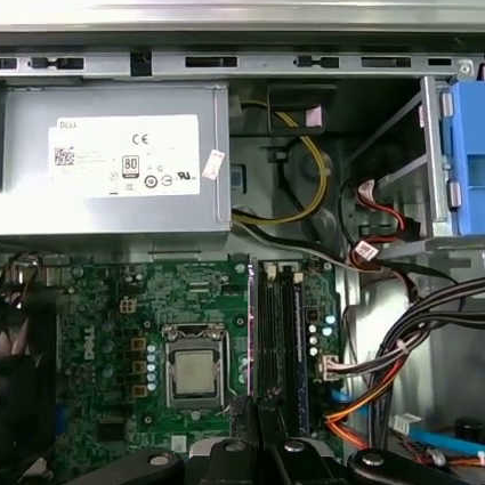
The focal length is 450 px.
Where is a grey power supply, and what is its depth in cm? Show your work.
Pixel: (105, 158)
Edges: (3, 165), (228, 165)
Span in the image = 228 - 3 = 225 px
True span ~ 11.6 cm
Distance = focal length * true span / span in the image = 450 * 11.6 / 225 = 23.2 cm
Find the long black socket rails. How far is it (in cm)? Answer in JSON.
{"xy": [277, 336], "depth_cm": 36.2}
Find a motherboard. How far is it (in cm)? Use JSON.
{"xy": [128, 301], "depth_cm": 35.8}
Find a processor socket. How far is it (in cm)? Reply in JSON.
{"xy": [190, 372], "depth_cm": 35.6}
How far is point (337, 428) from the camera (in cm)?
33.3
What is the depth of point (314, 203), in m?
0.33
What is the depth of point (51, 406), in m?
0.30
